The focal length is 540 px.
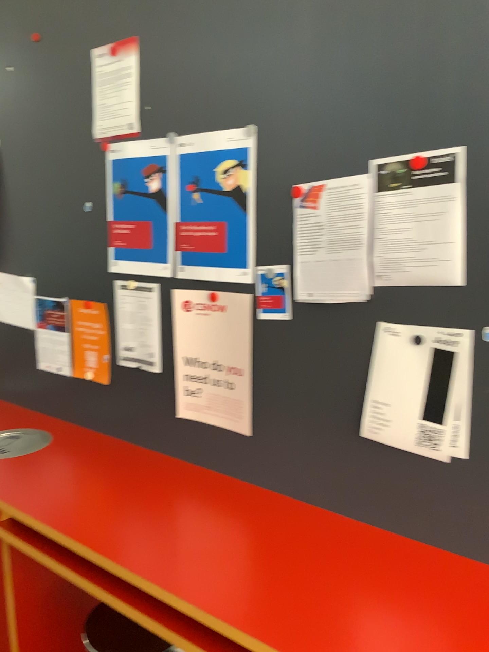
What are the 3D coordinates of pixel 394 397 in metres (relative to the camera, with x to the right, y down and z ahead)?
(0.37, 0.19, 1.31)

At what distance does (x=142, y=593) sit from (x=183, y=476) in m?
0.45

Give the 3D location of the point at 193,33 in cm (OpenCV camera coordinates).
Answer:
(-14, -80, 153)

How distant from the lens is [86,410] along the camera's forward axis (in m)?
2.02

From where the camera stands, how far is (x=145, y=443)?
1846mm

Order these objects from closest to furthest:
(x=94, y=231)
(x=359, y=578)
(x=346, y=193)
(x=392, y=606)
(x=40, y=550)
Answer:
(x=392, y=606) → (x=359, y=578) → (x=346, y=193) → (x=40, y=550) → (x=94, y=231)

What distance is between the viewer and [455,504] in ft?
4.14

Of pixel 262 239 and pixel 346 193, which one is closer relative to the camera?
pixel 346 193

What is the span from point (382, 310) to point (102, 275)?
1006 millimetres

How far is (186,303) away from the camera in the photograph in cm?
167

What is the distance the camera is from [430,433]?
4.17 ft

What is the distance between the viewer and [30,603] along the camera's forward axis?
5.79 feet

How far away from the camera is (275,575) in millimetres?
1188

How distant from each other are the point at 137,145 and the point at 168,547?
1169mm

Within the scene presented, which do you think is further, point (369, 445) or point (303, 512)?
point (303, 512)

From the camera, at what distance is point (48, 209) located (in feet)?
6.59

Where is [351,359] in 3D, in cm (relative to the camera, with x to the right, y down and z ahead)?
(27, 10, 137)

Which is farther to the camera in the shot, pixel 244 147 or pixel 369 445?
pixel 244 147

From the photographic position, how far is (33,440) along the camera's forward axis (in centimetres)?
194

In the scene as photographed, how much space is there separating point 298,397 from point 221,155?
2.30 feet

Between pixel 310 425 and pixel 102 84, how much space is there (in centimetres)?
126

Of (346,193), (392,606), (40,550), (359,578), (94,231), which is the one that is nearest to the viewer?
(392,606)

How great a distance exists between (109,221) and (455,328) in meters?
1.15
